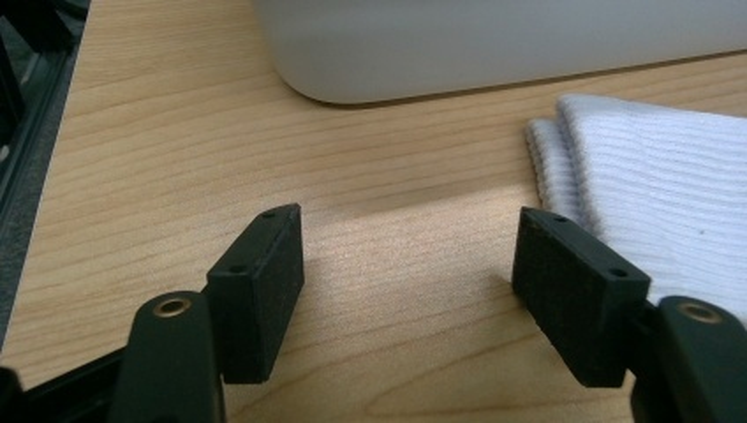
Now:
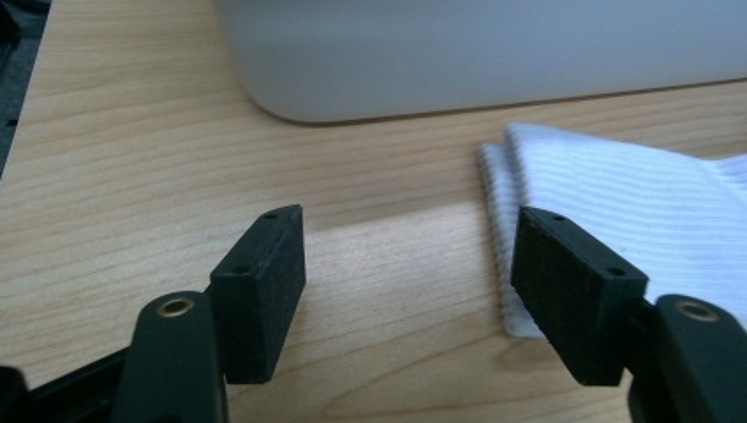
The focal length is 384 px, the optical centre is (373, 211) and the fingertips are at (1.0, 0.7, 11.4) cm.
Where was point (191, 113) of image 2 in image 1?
[225, 100]
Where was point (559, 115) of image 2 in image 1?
[618, 87]
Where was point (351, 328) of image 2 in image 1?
[396, 320]
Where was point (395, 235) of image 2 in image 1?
[439, 220]
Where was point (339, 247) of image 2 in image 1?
[379, 234]
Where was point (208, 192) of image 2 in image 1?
[244, 179]
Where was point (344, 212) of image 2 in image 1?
[384, 197]
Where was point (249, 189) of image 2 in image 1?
[284, 175]
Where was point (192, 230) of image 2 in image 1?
[229, 218]
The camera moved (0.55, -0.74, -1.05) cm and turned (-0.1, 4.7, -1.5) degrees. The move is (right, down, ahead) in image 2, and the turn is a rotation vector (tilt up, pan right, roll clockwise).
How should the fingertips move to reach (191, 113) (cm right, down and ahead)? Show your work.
Same point in image 1: (225, 100)
Lens distortion: small
Without the rotation = (225, 100) rotated by (0.1, -4.7, 1.5) degrees = (191, 91)
Parallax in y = 91 − 113 = -22 px
Pixels from centre = 91 − 211 = -120 px
Depth = (focal length × move down − pixels from centre × move ahead) ÷ parallax = (384 × (-0.74) − (-120) × (-1.05)) ÷ (-22) = (-284.16 − 126) ÷ (-22) = -410.16 ÷ (-22) = 18.6 cm
Right of the camera = (x − centre x) × depth ÷ focal length = (191 − 373) × 18.6 ÷ 384 = -8.8 cm
Down from the camera = (y − centre y) × depth ÷ focal length = (113 − 211) × 18.6 ÷ 384 = -4.7 cm
From the fingertips = (right, down, depth) − fingertips = (-8.8, -4.7, 18.6) − (1.0, 0.7, 11.4) = (-9.8, -5.4, 7.2) cm
Between the fingers? no
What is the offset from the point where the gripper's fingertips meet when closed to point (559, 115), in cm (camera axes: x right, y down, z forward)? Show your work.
Same point in image 1: (618, 87)
Lens distortion: small
Without the rotation = (618, 87) rotated by (0.1, -4.7, 1.5) degrees = (579, 98)
Parallax in x = 579 − 559 = 20 px
Pixels from centre = 579 − 373 = 206 px
Depth = (focal length × move right − pixels from centre × move ahead) ÷ parallax = (384 × 0.55 − 206 × (-1.05)) ÷ 20 = (211.2 − (-216.3)) ÷ 20 = 427.5 ÷ 20 = 21.4 cm
Right of the camera = (x − centre x) × depth ÷ focal length = (559 − 373) × 21.4 ÷ 384 = 10.4 cm
Down from the camera = (y − centre y) × depth ÷ focal length = (115 − 211) × 21.4 ÷ 384 = -5.3 cm
From the fingertips = (right, down, depth) − fingertips = (10.4, -5.3, 21.4) − (1.0, 0.7, 11.4) = (9.4, -6.0, 10.0) cm
Between the fingers? no
